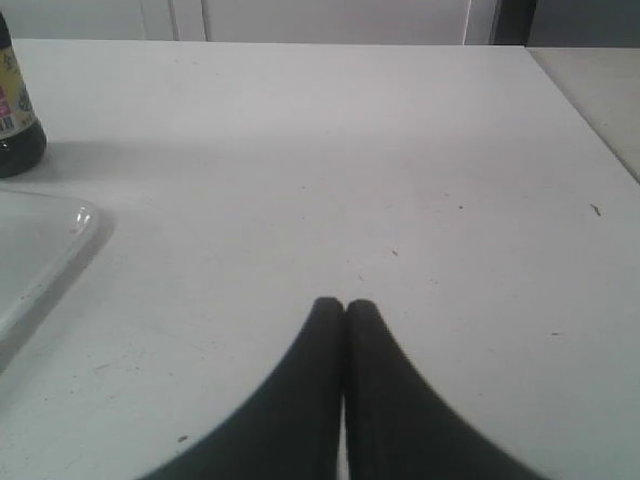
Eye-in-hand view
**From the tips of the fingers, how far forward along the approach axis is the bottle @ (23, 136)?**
32.0 centimeters.

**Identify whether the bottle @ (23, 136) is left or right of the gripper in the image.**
Left.

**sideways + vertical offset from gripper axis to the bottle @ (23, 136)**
Left by 25.2 centimeters, down by 3.2 centimeters.

